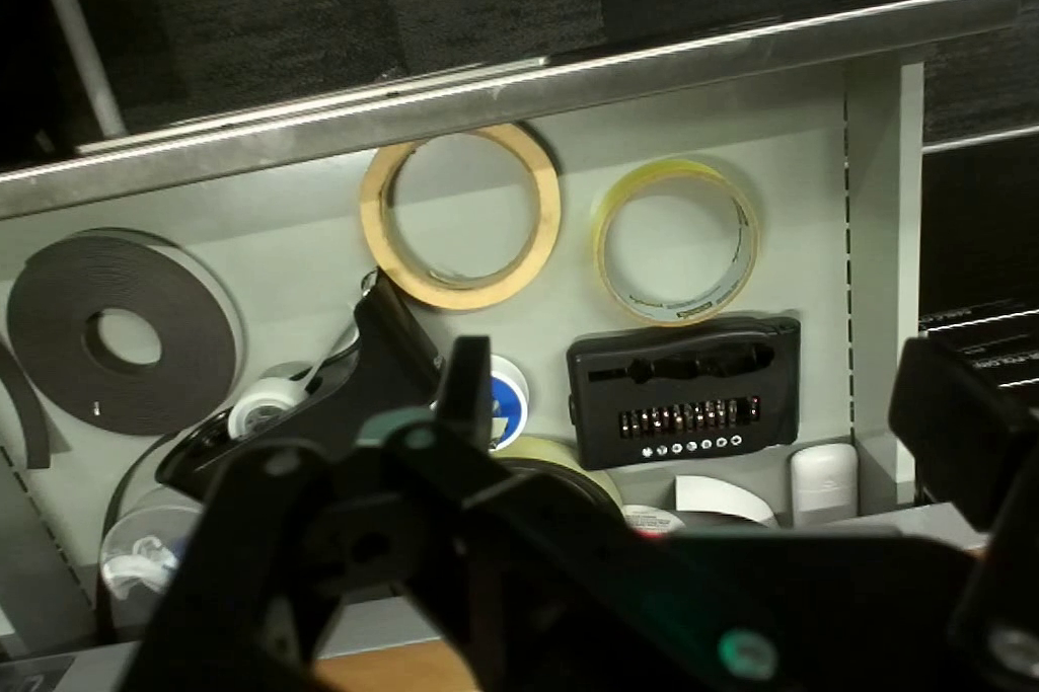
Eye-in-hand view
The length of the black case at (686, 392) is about 5 inches.
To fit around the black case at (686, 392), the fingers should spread 3 inches.
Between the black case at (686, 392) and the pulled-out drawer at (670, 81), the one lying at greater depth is the black case.
